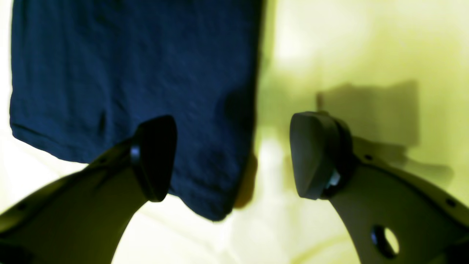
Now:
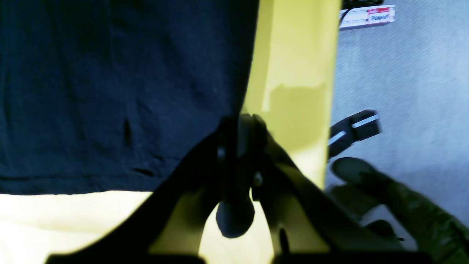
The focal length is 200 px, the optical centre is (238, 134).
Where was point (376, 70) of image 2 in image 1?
out of view
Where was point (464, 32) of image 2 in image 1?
out of view
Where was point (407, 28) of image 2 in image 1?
out of view
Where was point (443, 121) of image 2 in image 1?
out of view
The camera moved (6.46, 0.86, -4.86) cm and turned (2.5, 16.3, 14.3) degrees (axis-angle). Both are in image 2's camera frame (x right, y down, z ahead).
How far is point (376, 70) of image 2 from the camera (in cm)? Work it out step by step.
In image 1: out of view, so can't triangulate
Depth ≈ 80.7 cm
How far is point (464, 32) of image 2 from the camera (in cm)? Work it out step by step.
In image 1: out of view, so can't triangulate
Depth ≈ 75.1 cm
